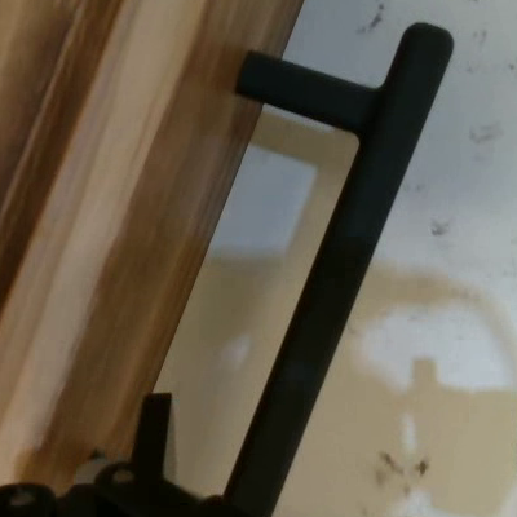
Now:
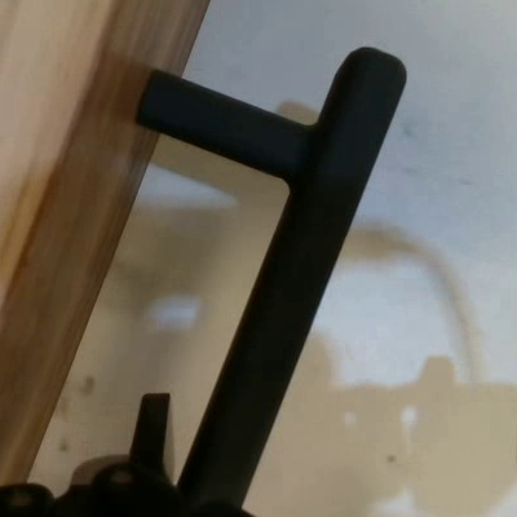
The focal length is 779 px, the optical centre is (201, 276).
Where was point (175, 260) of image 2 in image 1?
out of view
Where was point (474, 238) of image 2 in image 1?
out of view
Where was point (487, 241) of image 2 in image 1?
out of view
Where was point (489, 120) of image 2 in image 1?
out of view
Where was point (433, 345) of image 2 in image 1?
out of view
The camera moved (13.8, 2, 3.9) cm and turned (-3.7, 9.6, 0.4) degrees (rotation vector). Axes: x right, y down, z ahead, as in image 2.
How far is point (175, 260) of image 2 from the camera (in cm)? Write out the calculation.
Match in image 1: out of view, so can't triangulate
Depth by eye ≈ 25.1 cm
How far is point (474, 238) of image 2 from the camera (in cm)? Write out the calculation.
Match in image 1: out of view, so can't triangulate
Depth by eye ≈ 24.6 cm
